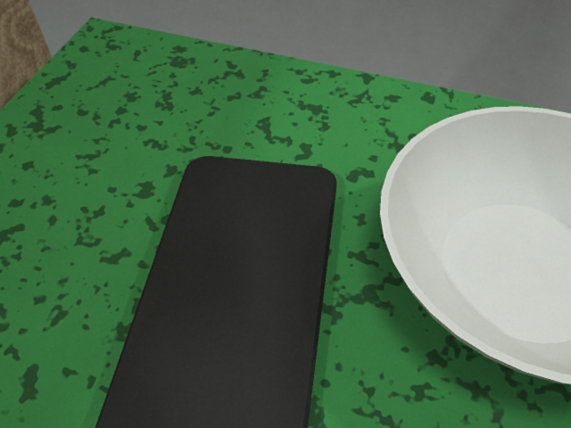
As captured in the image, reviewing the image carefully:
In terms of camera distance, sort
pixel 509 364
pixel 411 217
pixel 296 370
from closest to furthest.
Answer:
pixel 509 364 < pixel 296 370 < pixel 411 217

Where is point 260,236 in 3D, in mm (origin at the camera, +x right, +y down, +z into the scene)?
(-11, 10, 247)

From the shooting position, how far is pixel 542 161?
258 mm

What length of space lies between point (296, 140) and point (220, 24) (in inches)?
63.32

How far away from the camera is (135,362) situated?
0.694 feet

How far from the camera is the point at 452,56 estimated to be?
1665 mm

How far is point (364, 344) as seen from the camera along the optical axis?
22.3 cm

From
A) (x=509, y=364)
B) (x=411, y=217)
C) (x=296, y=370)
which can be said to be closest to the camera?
(x=509, y=364)

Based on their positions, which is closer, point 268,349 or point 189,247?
point 268,349

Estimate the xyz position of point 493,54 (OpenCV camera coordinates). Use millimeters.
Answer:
(620, -474, 1668)

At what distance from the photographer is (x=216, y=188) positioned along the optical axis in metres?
0.265

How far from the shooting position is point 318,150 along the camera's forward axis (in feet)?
0.954

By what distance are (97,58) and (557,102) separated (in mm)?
1481

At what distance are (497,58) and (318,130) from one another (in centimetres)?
154.4

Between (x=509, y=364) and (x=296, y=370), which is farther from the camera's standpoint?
(x=296, y=370)

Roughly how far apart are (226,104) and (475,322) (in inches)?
6.94

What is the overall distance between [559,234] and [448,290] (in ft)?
0.204

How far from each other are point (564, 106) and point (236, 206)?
4.964 ft

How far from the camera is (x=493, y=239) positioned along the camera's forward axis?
0.249 meters

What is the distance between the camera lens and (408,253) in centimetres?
22.6

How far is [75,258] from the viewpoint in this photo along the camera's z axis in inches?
9.89

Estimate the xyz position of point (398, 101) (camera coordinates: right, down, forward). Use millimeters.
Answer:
(63, -63, 313)
